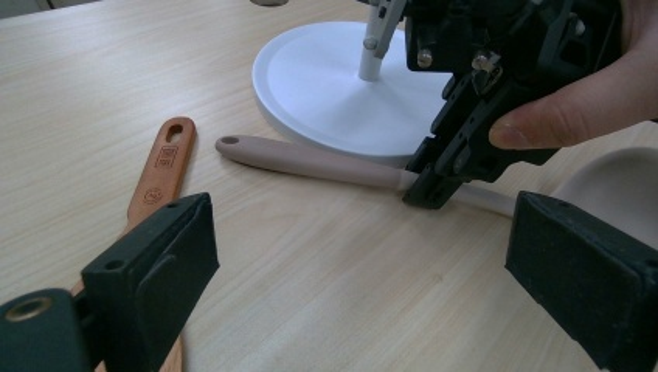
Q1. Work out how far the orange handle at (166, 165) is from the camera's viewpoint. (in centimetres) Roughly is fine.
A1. 22

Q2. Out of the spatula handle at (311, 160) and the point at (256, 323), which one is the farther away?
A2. spatula handle at (311, 160)

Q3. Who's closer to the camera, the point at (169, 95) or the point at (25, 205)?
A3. point at (25, 205)

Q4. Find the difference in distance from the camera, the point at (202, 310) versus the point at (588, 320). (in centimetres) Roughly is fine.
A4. 11

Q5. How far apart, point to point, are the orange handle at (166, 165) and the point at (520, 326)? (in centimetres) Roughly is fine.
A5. 24

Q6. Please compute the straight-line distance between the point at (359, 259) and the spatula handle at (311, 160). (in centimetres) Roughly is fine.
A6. 7

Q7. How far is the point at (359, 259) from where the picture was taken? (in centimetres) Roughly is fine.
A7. 20

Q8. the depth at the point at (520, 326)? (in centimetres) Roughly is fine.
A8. 19

